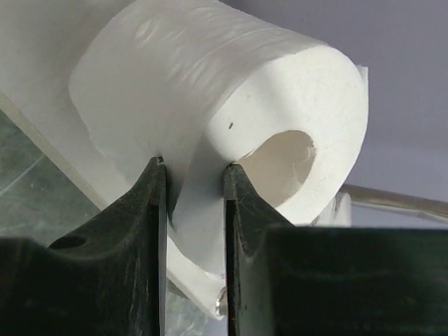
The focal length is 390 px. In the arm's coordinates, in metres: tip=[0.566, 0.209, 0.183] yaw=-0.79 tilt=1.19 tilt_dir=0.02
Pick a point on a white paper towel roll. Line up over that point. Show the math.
White paper towel roll: at (187, 80)
Spot straight below the gripper: (127, 152)
Offset right in the image ≈ -0.007 m (as if seen from straight overhead; perspective puts the point's pixel right of the landing spot)
Offset up in the image ≈ 0.032 m
Image right, in the arm's axes = (cos(yaw), sin(yaw)) = (cos(-0.79), sin(-0.79)) = (0.704, -0.710)
Image up, in the arm's axes = (-sin(yaw), cos(yaw)) = (0.710, 0.704)
Move = offset right * image right + offset up * image up = -0.007 * (0.704, -0.710) + 0.032 * (0.710, 0.704) = (0.018, 0.027) m
Goal = tip + move = (0.566, 0.209) + (0.018, 0.027) = (0.584, 0.236) m
Distance to move = sqrt(0.018^2 + 0.027^2) = 0.032 m
Lined up to begin with (within 0.02 m)? 0.032 >= 0.02, so no
